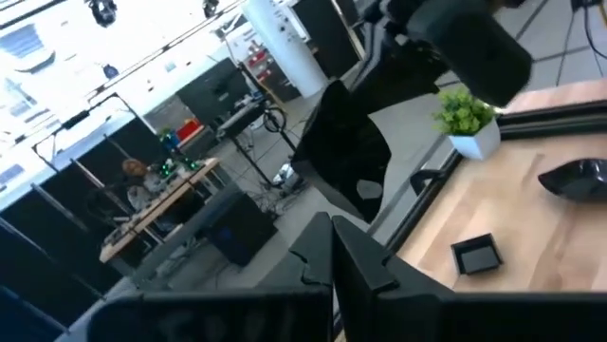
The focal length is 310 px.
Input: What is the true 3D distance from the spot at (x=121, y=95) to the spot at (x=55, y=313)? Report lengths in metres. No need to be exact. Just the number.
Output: 3.16
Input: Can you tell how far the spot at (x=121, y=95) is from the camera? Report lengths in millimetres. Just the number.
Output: 4032
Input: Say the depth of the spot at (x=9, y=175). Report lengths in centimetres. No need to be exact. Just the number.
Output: 357
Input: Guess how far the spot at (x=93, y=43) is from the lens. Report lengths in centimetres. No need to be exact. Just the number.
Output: 377
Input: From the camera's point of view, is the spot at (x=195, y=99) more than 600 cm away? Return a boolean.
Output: False
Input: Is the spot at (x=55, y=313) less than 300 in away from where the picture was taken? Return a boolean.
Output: True
